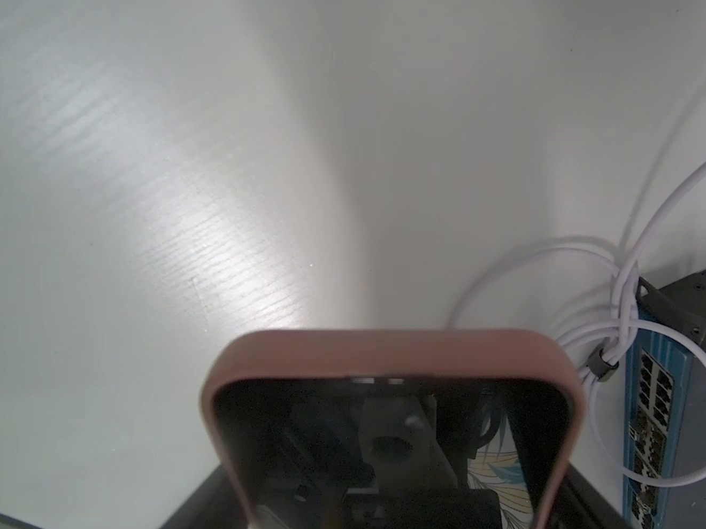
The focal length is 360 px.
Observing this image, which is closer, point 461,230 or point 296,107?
point 296,107

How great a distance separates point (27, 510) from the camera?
0.749 ft

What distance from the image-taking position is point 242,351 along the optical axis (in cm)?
6.9

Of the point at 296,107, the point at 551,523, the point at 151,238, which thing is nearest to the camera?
the point at 551,523

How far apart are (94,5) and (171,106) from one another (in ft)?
0.098

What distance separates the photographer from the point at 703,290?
19.3 cm

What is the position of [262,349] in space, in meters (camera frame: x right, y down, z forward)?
(-0.016, 0.015, 0.069)

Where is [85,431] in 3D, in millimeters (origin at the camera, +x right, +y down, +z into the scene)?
(-136, 80, 203)

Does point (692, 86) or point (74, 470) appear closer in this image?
point (692, 86)

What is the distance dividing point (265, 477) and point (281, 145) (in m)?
0.104

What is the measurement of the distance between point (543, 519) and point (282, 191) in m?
0.130

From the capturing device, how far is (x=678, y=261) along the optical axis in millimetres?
195

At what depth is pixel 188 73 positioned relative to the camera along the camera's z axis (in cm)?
12.5

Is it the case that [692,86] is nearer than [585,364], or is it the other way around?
[692,86]

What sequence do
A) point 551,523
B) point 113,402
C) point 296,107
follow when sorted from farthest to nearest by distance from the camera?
point 113,402
point 296,107
point 551,523

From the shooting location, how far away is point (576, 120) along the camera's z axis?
146 mm

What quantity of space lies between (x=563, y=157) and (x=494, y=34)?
62 millimetres

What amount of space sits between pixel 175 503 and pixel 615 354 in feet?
0.950

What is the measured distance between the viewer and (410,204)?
0.518ft

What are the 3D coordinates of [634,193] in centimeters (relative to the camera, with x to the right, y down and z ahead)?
(14.4, -3.4, 16.8)

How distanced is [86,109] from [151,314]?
0.267 ft

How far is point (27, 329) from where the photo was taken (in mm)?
168

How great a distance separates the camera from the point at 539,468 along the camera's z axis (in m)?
0.074
